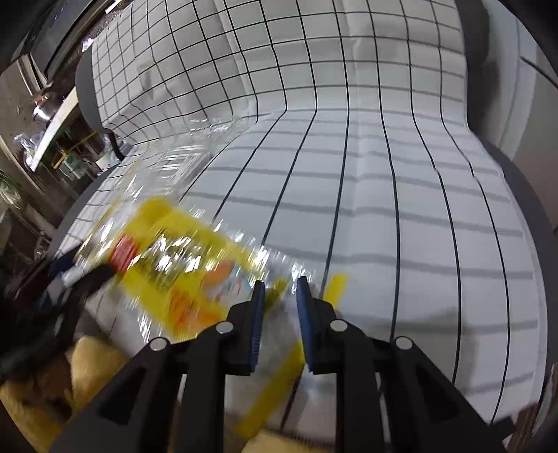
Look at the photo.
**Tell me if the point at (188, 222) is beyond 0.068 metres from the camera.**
Yes

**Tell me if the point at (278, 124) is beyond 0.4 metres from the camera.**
No

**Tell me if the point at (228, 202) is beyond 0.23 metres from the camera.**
No

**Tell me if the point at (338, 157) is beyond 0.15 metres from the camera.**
Yes

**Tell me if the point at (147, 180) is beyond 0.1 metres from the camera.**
Yes

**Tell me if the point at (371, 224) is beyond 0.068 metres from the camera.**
Yes

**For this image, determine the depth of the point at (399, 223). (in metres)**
About 0.133 metres.

